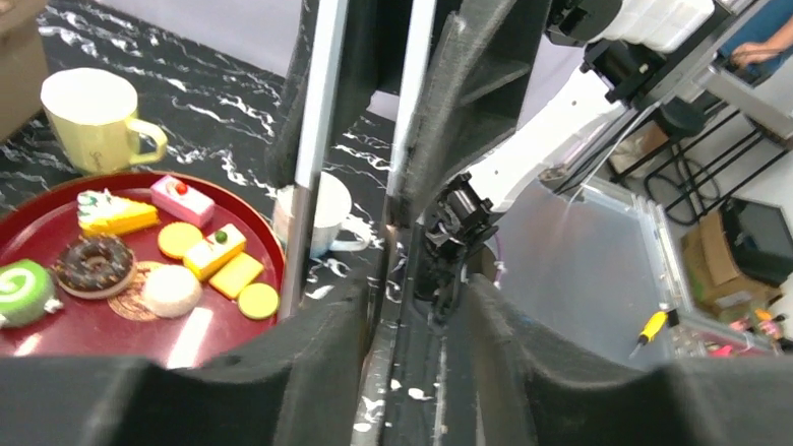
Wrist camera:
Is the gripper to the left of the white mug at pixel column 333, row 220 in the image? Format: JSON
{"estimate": false}
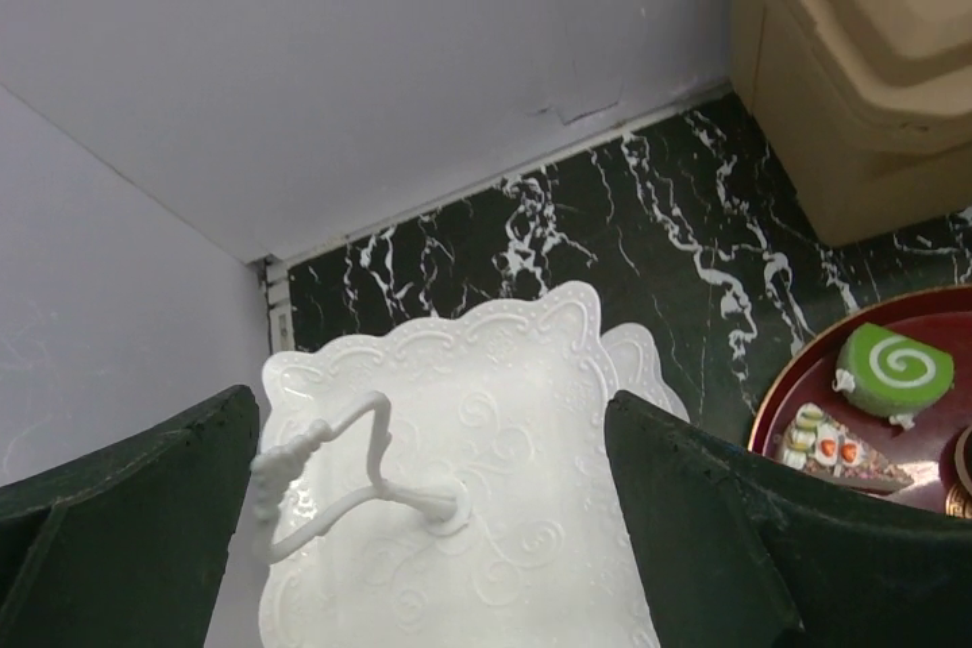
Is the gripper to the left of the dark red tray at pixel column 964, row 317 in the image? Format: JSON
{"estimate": true}
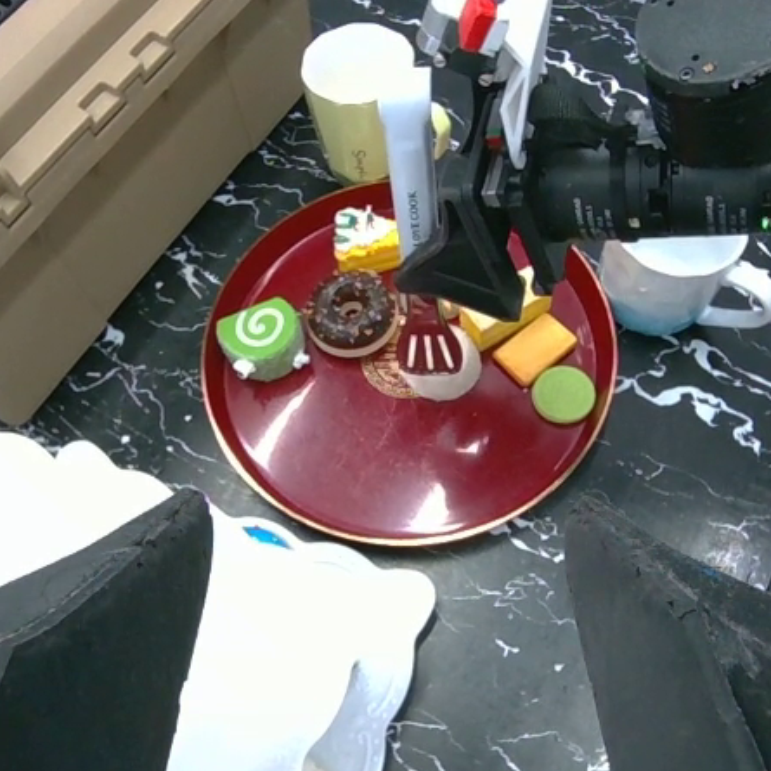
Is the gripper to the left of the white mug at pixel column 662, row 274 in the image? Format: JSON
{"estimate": true}
